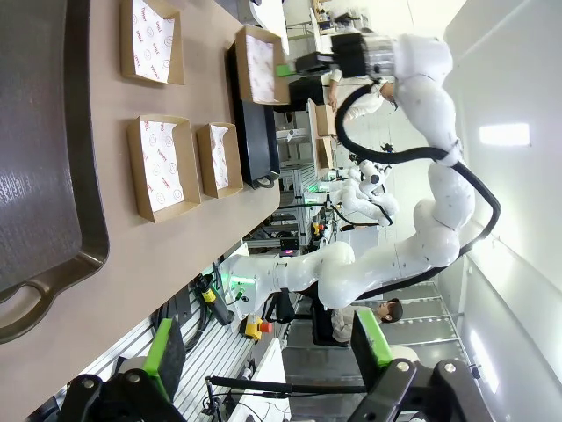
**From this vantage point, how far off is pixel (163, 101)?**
46.6 centimeters.

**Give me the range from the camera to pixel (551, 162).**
178.7 centimeters.

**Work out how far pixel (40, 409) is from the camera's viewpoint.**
28.1 centimeters.

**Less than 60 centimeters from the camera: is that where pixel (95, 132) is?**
Yes.

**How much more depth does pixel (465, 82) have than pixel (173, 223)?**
261.8 centimeters.

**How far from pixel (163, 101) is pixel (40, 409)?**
50.2 centimeters.

